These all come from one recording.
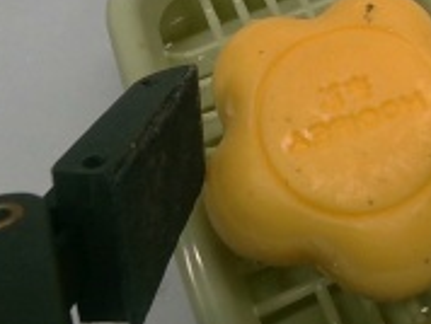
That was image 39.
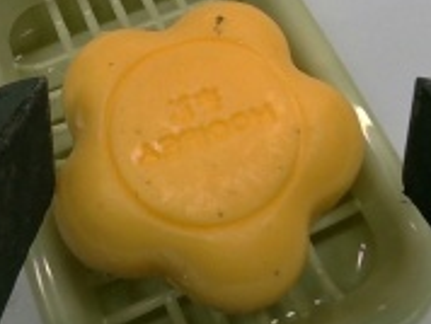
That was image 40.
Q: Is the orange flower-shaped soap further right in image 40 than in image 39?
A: No.
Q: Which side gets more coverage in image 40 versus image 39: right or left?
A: Right.
